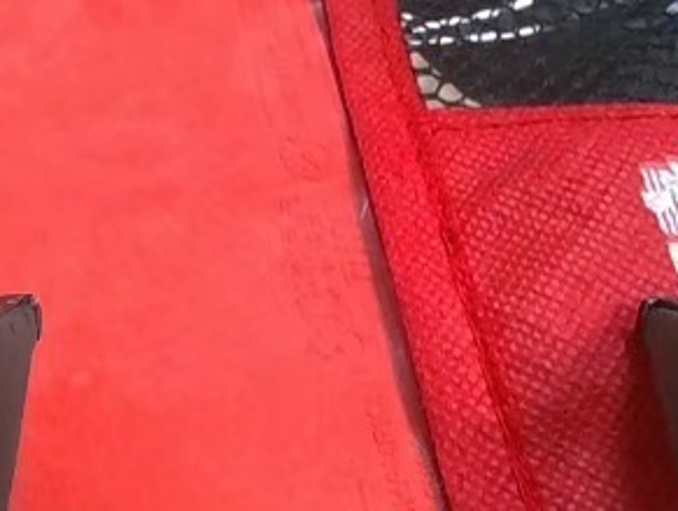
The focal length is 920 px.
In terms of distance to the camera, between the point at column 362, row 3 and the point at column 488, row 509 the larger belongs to the point at column 362, row 3.
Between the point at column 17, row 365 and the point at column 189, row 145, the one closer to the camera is the point at column 17, row 365.
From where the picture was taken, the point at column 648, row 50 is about 132 mm away.
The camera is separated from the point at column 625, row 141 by 124 mm.
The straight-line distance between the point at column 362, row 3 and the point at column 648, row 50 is 42 mm.
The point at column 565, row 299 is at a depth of 114 mm.
